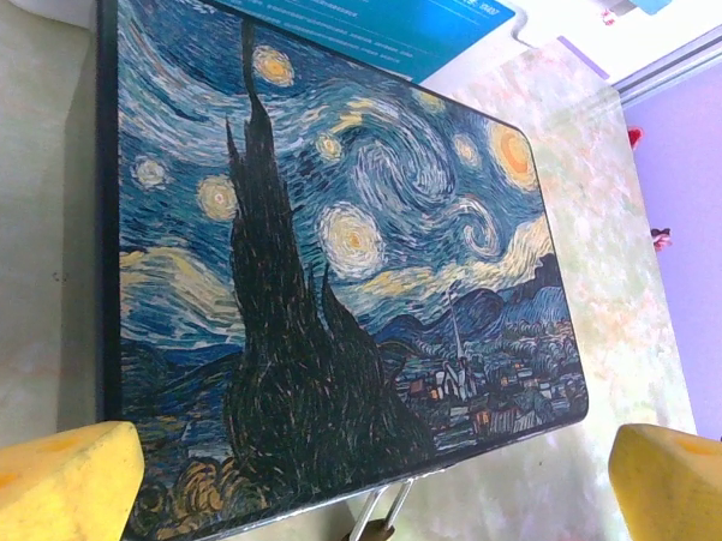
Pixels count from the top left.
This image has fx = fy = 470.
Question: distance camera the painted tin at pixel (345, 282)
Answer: 0.176 meters

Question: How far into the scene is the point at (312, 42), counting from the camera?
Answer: 0.198 meters

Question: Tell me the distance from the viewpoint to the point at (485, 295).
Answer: 0.227 meters

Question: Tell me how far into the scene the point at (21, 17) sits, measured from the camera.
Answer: 0.210 meters

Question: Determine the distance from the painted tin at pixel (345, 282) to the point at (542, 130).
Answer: 0.424 meters

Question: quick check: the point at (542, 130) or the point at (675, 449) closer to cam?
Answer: the point at (675, 449)

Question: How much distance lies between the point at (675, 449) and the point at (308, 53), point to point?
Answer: 0.183 meters

